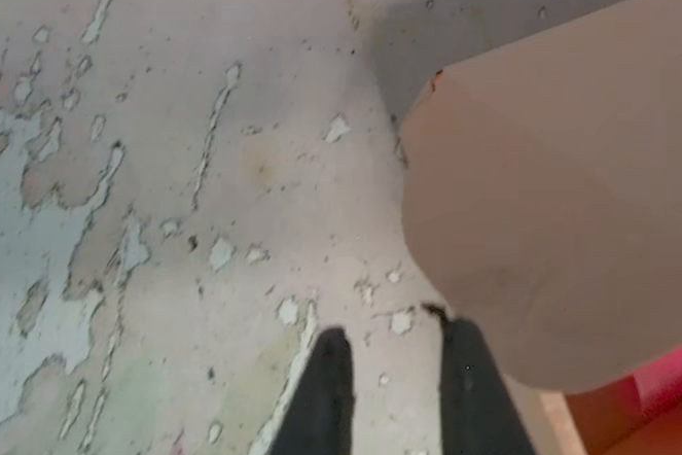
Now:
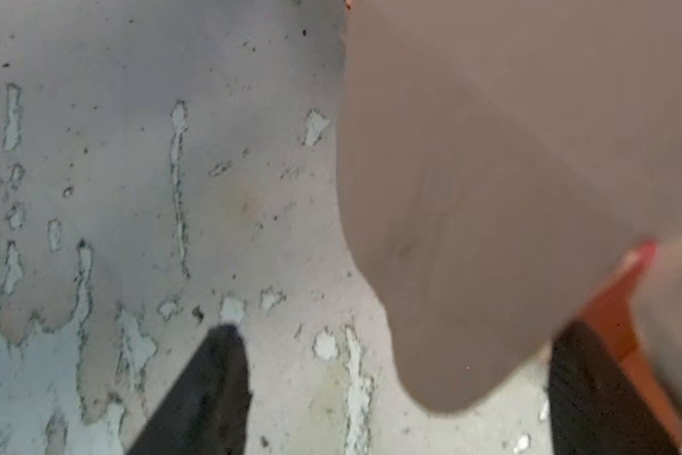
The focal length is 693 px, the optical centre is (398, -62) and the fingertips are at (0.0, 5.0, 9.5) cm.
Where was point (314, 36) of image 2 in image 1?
[358, 57]
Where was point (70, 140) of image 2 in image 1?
[138, 56]
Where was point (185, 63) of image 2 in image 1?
[252, 35]
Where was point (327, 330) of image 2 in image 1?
[294, 299]
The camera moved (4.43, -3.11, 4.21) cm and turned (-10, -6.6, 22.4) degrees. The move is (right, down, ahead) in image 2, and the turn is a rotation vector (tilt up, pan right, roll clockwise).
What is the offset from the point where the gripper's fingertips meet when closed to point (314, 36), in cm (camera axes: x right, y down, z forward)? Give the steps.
In image 1: (358, 57)
Lens distortion: small
With the camera's turn undone = (358, 57) rotated by (10, 6.6, -22.4) degrees = (461, -71)
Disparity in x = 461 - 314 = 147 px
Pixels from centre = 461 - 398 = 63 px
Depth = (focal length * move right - pixels from centre * move ahead) / disparity = (693 * 4.43 - 63 * 4.21) / 147 = (3069.99 - 265.23) / 147 = 2804.76 / 147 = 19.1 cm
Right of the camera ≈ -2.3 cm
Down from the camera ≈ 2.5 cm
Offset = (right, down, depth) - fingertips = (-2.3, 2.5, 19.1) - (0.0, 5.0, 9.5) = (-2.3, -2.5, 9.6) cm
Would the fingertips close on that exact spot? no
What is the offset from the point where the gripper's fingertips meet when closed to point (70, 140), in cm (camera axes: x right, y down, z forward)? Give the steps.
In image 1: (138, 56)
Lens distortion: small
With the camera's turn undone = (138, 56) rotated by (10, 6.6, -22.4) degrees = (267, 5)
Disparity in x = 267 - 70 = 197 px
Pixels from centre = 267 - 398 = -131 px
Depth = (focal length * move right - pixels from centre * move ahead) / disparity = (693 * 4.43 - (-131) * 4.21) / 197 = (3069.99 - (-551.51)) / 197 = 3621.5 / 197 = 18.4 cm
Right of the camera ≈ -8.7 cm
Down from the camera ≈ 5.0 cm
Offset = (right, down, depth) - fingertips = (-8.7, 5.0, 18.4) - (0.0, 5.0, 9.5) = (-8.7, 0.0, 8.9) cm
Would the fingertips close on that exact spot? no
